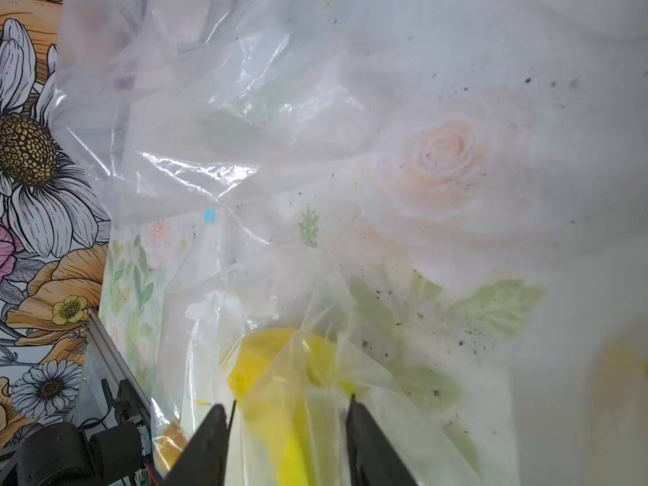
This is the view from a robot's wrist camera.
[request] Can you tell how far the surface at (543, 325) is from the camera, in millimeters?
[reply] About 170 millimeters
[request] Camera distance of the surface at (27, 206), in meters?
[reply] About 0.440 meters
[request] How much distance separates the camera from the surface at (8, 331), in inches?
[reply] About 18.2 inches
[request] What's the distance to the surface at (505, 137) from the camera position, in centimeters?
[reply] About 18.4 centimeters
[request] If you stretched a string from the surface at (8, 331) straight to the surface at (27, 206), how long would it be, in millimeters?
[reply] About 219 millimeters
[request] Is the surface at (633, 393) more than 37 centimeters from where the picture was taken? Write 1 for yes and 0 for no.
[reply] 0
